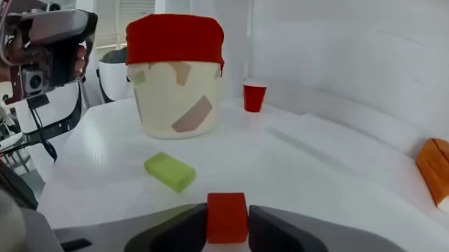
Give the depth of the green block @ <168, 171> relative to the camera. Report lengths in inches. Reply in plain English. I'd say 5.7 inches.
How far is the red block @ <226, 217> from me, looking through this camera, in inches? Reply in plain English. It's about 3.7 inches away.
width check, the green block @ <168, 171> vs 0.88 inches: is it wider Yes.
Give me the range from the camera to the container @ <175, 39>. Report lengths in inches. Reply in plain English. The container @ <175, 39> sits about 6.5 inches away.
